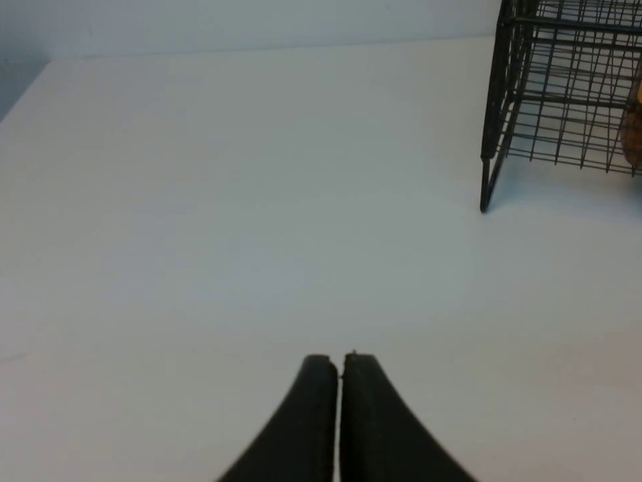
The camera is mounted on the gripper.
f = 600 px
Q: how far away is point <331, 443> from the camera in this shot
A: 8.3 cm
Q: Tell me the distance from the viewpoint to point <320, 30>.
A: 54.7 cm
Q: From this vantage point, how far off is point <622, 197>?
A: 37.4 cm
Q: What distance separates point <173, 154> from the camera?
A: 43.9 cm
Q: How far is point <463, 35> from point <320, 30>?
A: 12.9 cm
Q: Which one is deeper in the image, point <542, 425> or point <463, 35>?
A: point <463, 35>
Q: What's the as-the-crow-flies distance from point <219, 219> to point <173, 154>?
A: 8.6 cm
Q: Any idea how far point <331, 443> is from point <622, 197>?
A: 34.9 cm
